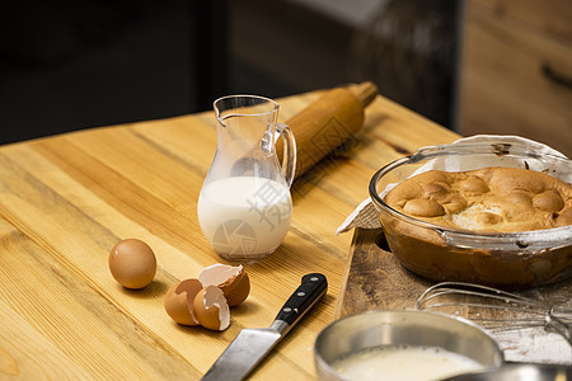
Give me the range from the camera to the black knife handle at pixel (303, 297). Report lengths in metres. No need to be exact.
approximately 1.2m

Which is larger in absolute terms, the brown egg at pixel (228, 281) or the glass pitcher at pixel (247, 180)?
the glass pitcher

Tell me the distance from the camera to the pitcher handle at pixel (287, 151). Report lengths in metres. No need to be exact.
approximately 1.3m

How far away does the brown egg at pixel (228, 281) sit from the point where this was shot? Report lengths in metres. No need to be exact.
approximately 1.2m

Is it the glass pitcher at pixel (247, 180) or the rolling pin at pixel (328, 123) that's farther from the camera?
the rolling pin

distance the black knife handle at pixel (303, 297) and the rolling pin at pixel (328, 123)
Report lengths in metres. No need to be exact.
approximately 0.4m

